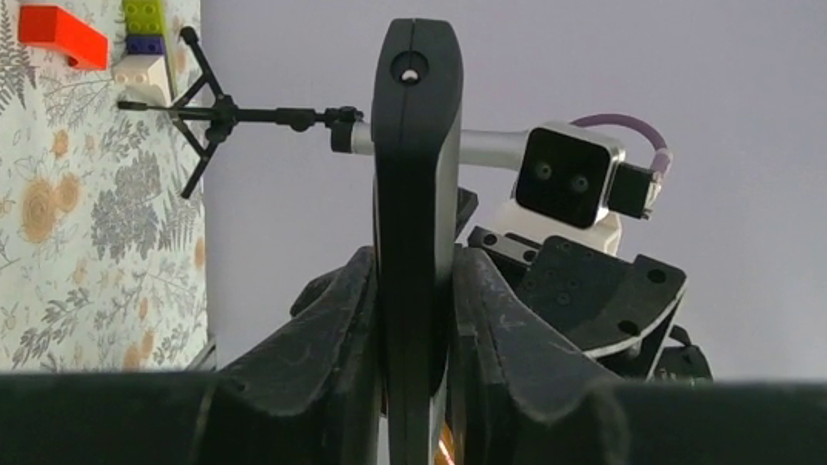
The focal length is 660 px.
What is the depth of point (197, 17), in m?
0.795
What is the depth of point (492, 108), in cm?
85.5
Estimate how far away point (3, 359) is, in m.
0.420
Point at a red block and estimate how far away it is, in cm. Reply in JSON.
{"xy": [53, 30], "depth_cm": 43.3}
